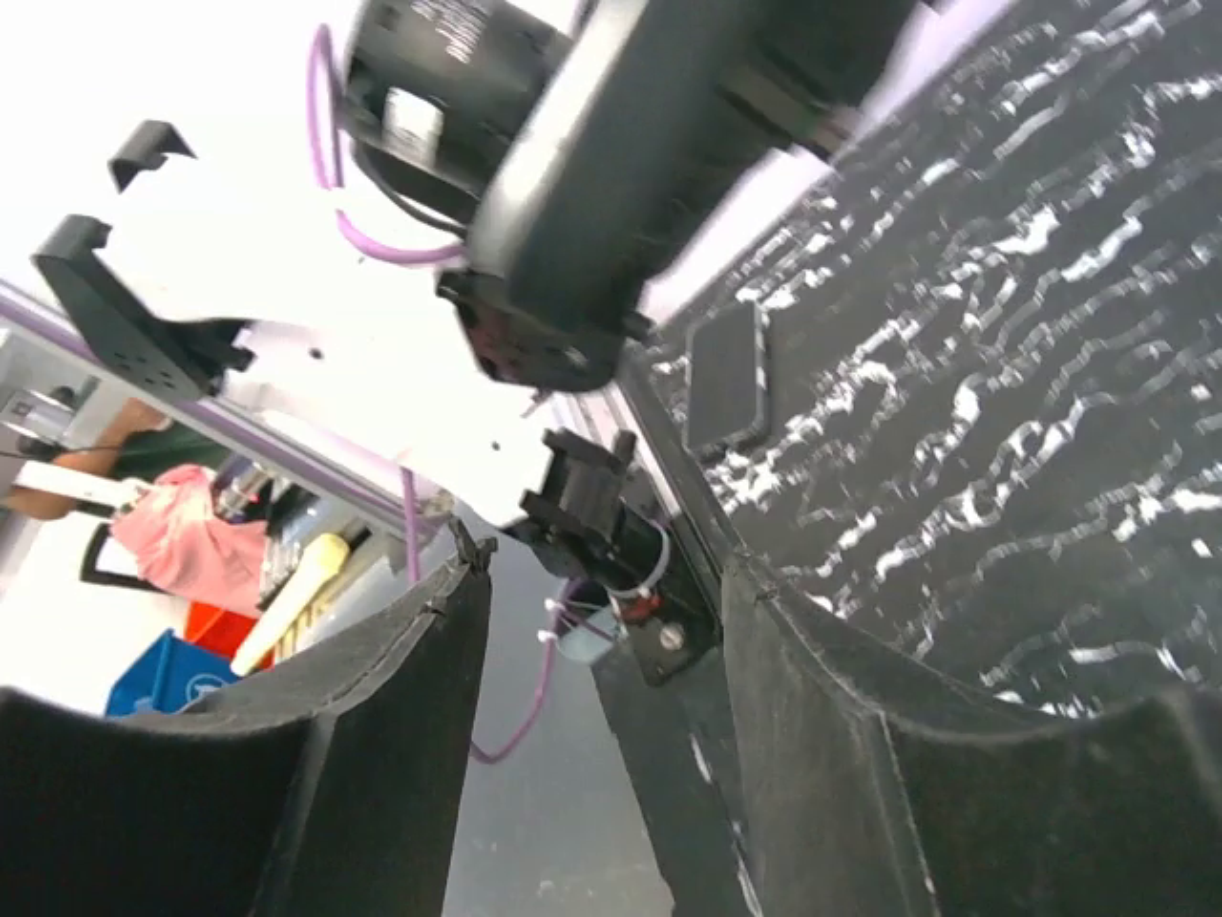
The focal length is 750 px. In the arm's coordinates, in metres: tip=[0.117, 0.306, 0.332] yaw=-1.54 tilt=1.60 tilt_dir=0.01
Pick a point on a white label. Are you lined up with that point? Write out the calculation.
White label: at (413, 123)
Where the gripper would land if lowered vertically: (1066, 881)
Error right in the picture ~ -0.023 m
Error up in the picture ~ 0.133 m
Picture right, in the arm's axes = (cos(yaw), sin(yaw)) = (cos(-1.54), sin(-1.54)) = (0.031, -1.000)
Picture up, in the arm's axes = (-sin(yaw), cos(yaw)) = (1.000, 0.031)
Move = error right * picture right + error up * picture up = -0.023 * (0.031, -1.000) + 0.133 * (1.000, 0.031) = (0.132, 0.027) m
Goal = tip + move = (0.117, 0.306) + (0.132, 0.027) = (0.249, 0.333) m
Length of the move = sqrt(0.132**2 + 0.027**2) = 0.135 m
Lined up (within 0.02 m)? 0.135 >= 0.02, so no
